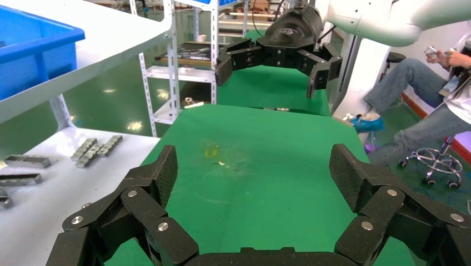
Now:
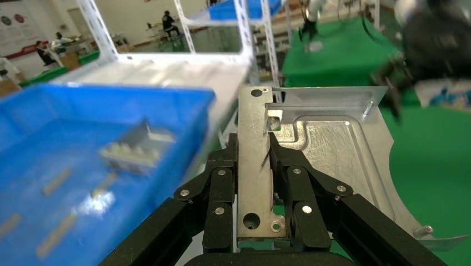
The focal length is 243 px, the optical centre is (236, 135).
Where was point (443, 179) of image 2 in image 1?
[267, 161]
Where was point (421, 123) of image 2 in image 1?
[271, 119]
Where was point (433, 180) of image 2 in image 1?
[260, 161]
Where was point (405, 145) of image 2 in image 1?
[252, 134]
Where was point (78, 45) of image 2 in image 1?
out of view
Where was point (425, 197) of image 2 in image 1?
[248, 174]
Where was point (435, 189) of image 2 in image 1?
[258, 168]
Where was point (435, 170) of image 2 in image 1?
[264, 154]
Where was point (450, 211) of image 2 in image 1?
[261, 185]
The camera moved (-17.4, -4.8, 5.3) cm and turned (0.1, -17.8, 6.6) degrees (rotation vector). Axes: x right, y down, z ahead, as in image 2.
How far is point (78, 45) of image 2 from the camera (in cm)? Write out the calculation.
Same point in image 1: out of view, so can't triangulate
Depth by eye ≈ 390.3 cm
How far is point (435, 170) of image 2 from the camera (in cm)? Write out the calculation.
Same point in image 1: (264, 154)
Lens distortion: small
With the camera's turn undone = (264, 154) rotated by (-0.1, 17.8, -6.6) degrees = (348, 148)
Shift in x = 348 - 435 = -87 px
Pixels from centre = 348 - 236 = 112 px
Depth = (focal length · move right - pixels from centre · move ahead) / shift = (243 · (-17.4) - 112 · 5.3) / (-87) = (-4228.2 - 593.6) / (-87) = -4821.8 / (-87) = 55.4 cm
